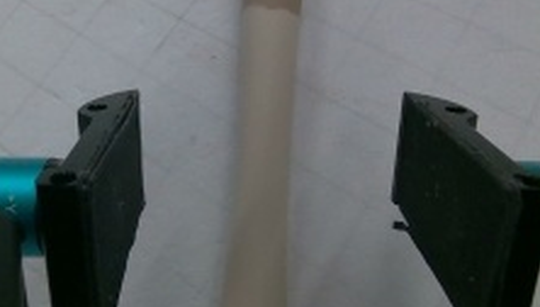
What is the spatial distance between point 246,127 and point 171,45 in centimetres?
3.4

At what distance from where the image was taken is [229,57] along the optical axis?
0.15m

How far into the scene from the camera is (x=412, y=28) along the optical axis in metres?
0.15

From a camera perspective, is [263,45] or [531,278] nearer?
[531,278]

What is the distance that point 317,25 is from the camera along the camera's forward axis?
151 millimetres

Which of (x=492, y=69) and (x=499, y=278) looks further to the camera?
(x=492, y=69)

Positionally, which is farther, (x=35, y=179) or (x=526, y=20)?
(x=526, y=20)

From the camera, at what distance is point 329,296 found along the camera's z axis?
130mm

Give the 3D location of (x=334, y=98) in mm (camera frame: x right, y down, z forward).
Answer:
(17, -15, 144)

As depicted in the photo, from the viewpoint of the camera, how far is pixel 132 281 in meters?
0.13

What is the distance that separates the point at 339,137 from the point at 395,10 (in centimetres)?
4.2

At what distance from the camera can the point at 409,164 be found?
101 mm

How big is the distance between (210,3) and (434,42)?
65 millimetres

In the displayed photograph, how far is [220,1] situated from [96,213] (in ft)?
0.33

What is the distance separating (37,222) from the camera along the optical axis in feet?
0.23

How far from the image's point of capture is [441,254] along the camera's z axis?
0.297 ft

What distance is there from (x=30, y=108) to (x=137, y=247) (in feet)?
0.17

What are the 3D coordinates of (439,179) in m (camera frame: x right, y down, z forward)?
(0.028, 0.004, 0.091)

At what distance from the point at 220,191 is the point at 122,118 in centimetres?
5.6

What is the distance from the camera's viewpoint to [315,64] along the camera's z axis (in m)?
0.15

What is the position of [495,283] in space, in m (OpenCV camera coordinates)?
(0.030, 0.017, 0.077)
